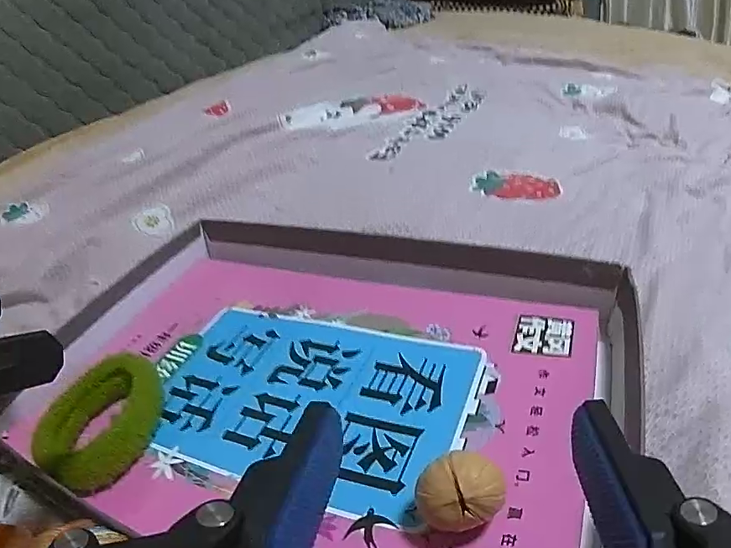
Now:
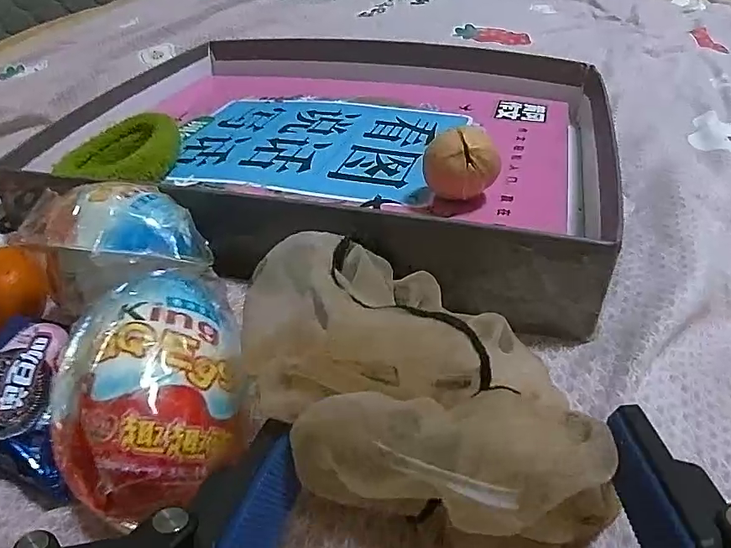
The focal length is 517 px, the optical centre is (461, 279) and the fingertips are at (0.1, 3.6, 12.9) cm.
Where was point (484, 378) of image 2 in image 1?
out of view
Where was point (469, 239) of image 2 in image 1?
out of view
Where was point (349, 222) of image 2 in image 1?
out of view
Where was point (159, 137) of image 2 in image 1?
[138, 399]
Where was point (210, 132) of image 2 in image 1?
[197, 366]
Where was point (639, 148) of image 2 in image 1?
[678, 383]
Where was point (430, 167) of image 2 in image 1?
[422, 504]
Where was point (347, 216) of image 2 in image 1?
out of view
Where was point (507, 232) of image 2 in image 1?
out of view
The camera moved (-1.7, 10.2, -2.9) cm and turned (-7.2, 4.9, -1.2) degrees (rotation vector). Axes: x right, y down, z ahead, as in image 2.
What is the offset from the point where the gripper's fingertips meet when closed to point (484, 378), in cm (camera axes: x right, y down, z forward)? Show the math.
In image 1: out of view, so can't triangulate
Depth: about 10.4 cm
Right of the camera = (x - centre x) * depth / focal length = (484 - 461) * 10.4 / 517 = 0.5 cm
Down from the camera = (y - centre y) * depth / focal length = (378 - 279) * 10.4 / 517 = 2.0 cm
From the fingertips = (right, down, depth) - fingertips = (0.5, 2.0, 10.4) - (0.1, 3.6, 12.9) = (0.4, -1.6, -2.5) cm
Is that point where the fingertips would close? no
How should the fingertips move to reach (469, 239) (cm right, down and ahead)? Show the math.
In image 1: out of view, so can't triangulate
Depth: about 15.4 cm
Right of the camera = (x - centre x) * depth / focal length = (469 - 461) * 15.4 / 517 = 0.2 cm
Down from the camera = (y - centre y) * depth / focal length = (239 - 279) * 15.4 / 517 = -1.2 cm
From the fingertips = (right, down, depth) - fingertips = (0.2, -1.2, 15.4) - (0.1, 3.6, 12.9) = (0.1, -4.8, 2.5) cm
Is that point where the fingertips would close? no
